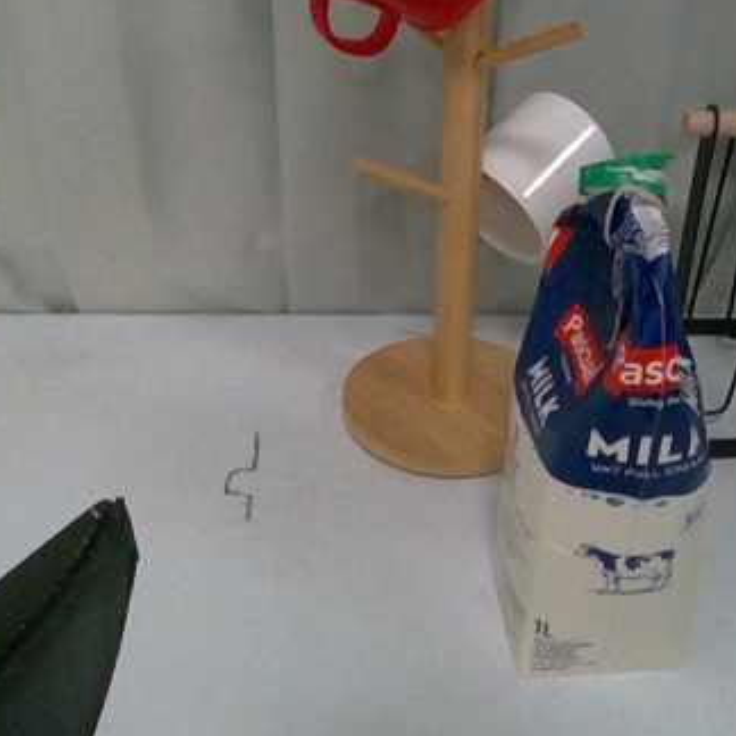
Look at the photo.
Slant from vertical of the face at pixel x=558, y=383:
21°
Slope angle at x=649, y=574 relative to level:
85°
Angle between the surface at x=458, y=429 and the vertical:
88°
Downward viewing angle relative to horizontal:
35°
